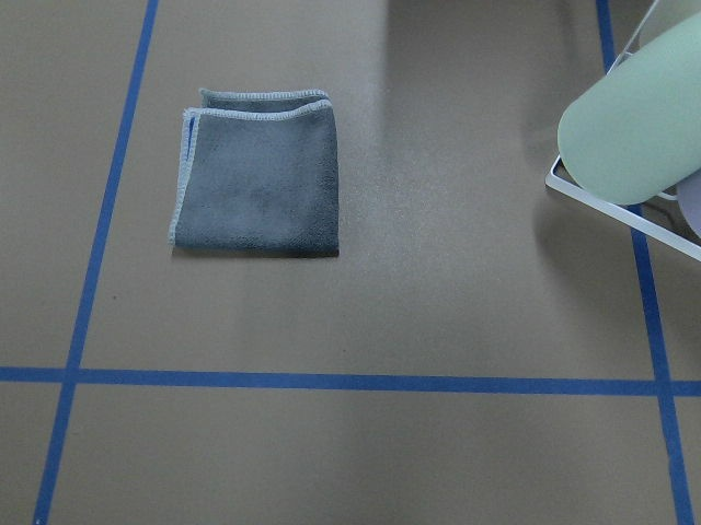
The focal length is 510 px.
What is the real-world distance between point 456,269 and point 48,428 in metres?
0.301

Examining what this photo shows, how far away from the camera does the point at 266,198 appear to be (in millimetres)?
378

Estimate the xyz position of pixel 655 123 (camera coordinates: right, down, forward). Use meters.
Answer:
(0.153, -0.069, 0.254)

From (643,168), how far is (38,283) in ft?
1.352

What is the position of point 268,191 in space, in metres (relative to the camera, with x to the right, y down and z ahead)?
(-0.062, -0.052, 0.380)

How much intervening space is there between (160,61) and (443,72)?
243mm

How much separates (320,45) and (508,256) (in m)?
0.240

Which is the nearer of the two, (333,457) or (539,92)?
(333,457)

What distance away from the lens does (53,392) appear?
1.150 ft

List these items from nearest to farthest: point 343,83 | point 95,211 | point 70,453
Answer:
point 70,453, point 95,211, point 343,83

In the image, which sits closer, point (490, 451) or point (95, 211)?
point (490, 451)

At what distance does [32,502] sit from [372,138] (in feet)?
1.140

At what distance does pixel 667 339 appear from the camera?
33.7 cm

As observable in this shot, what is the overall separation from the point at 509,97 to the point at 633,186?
0.147 m

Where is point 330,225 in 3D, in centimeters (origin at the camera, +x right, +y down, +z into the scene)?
(-1.6, -2.5, 36.8)

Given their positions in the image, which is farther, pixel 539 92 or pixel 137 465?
pixel 539 92

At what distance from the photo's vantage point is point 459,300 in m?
0.355

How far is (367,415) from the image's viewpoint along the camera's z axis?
333mm

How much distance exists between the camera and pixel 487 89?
16.12 inches

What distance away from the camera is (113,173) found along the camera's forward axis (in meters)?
0.405

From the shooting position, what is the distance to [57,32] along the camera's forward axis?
0.457 meters

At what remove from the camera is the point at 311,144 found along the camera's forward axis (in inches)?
15.18

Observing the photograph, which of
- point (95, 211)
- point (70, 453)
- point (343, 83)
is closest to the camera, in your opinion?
point (70, 453)
